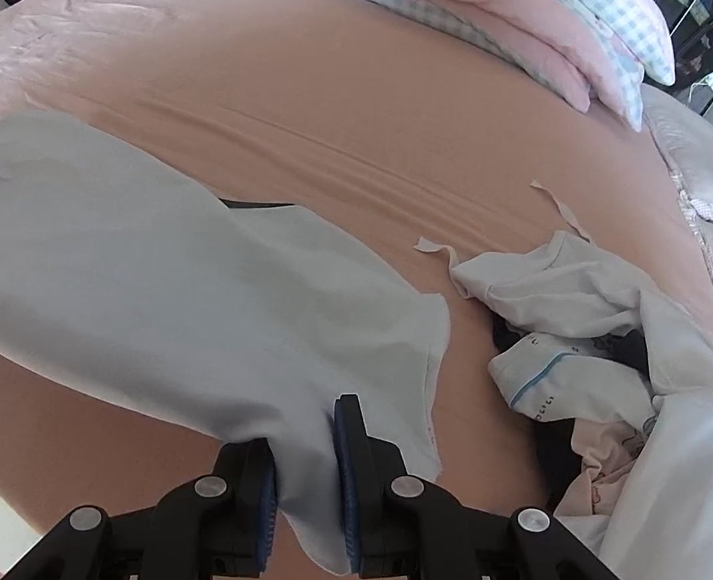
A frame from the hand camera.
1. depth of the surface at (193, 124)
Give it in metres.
0.338 m, roughly.
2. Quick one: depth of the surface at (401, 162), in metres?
Its depth is about 0.367 m.
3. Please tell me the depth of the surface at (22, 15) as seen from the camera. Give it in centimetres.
Approximately 49.1 cm.
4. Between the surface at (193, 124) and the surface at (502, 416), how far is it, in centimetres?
That's roughly 34.9 cm.
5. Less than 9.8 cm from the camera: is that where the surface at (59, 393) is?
no
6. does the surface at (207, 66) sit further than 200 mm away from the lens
yes
